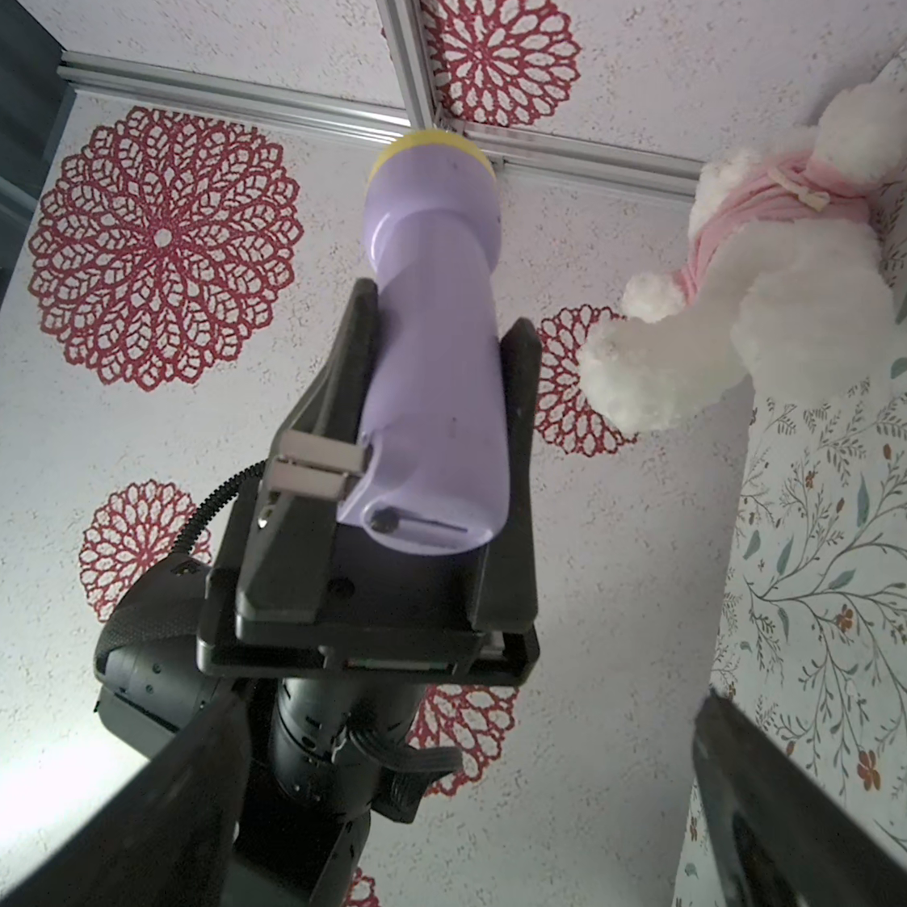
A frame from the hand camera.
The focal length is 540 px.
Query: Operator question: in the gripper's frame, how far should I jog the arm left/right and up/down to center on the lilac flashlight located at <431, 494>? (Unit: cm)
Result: 1 cm to the left, then 3 cm up
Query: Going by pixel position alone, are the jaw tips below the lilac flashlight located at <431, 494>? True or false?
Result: true
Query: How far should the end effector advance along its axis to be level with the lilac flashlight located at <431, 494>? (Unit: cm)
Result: 3 cm
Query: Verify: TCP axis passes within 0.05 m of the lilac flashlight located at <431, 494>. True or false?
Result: true
